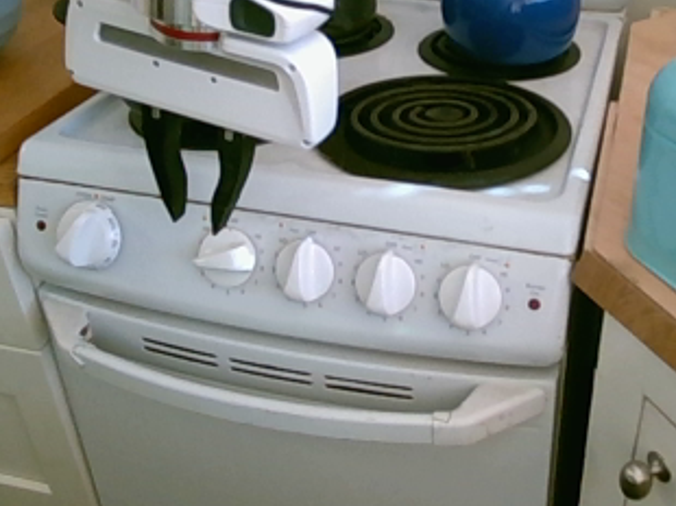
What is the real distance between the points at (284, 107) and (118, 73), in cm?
12.9
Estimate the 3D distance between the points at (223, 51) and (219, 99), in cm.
3.5
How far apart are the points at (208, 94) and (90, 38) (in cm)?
9.5
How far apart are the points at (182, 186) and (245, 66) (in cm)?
13.7
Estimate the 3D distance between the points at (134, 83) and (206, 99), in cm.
5.7
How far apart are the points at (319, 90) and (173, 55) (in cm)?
11.0
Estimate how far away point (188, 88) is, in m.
0.588
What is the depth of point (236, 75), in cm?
57.1
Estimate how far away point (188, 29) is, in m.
0.555
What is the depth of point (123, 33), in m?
0.589
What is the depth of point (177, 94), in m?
0.593
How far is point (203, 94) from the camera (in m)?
0.586
